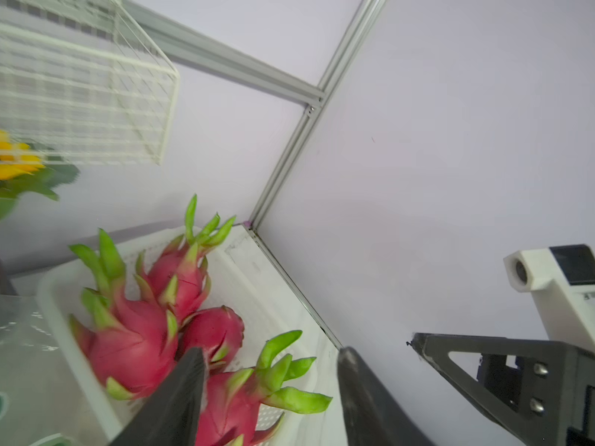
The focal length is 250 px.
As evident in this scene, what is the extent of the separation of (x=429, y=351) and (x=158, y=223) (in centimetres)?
52.2

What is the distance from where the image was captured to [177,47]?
312 mm

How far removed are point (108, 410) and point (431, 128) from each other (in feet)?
2.047

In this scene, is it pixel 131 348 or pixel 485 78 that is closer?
pixel 131 348

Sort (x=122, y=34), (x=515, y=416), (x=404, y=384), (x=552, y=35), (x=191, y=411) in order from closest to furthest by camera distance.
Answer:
(x=191, y=411) < (x=515, y=416) < (x=122, y=34) < (x=552, y=35) < (x=404, y=384)

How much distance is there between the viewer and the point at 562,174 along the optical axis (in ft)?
1.360

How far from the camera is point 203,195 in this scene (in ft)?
1.865

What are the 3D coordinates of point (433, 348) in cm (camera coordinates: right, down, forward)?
(10.6, 9.3, 21.1)

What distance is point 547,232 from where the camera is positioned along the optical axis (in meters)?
0.436

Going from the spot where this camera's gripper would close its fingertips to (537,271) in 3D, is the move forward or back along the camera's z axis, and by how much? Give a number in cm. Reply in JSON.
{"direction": "forward", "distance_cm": 12.3}

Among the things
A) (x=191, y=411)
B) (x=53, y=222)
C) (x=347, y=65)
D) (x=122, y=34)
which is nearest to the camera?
(x=191, y=411)

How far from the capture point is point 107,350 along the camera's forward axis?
0.269m

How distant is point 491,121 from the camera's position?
1.476ft

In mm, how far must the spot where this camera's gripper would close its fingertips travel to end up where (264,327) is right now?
383

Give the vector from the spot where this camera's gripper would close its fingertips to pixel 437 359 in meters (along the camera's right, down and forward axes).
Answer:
(0.116, 0.049, 0.111)

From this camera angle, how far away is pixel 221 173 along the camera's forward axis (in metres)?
0.558

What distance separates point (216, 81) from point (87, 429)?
18.26 inches

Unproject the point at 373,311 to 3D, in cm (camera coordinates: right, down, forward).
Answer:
(18.0, 19.9, 62.3)

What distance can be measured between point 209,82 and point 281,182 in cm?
35.5

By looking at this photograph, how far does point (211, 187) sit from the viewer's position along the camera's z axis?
0.568 metres

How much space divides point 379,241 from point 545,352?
40.9 centimetres

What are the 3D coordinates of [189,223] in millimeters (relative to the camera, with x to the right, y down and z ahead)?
(-195, 1, 431)

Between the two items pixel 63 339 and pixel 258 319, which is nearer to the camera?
pixel 63 339

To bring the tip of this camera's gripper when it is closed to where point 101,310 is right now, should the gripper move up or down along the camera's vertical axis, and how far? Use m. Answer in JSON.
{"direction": "down", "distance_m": 0.042}

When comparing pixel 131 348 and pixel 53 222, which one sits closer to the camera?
pixel 131 348

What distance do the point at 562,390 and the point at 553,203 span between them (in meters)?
0.365

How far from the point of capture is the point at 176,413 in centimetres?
6.4
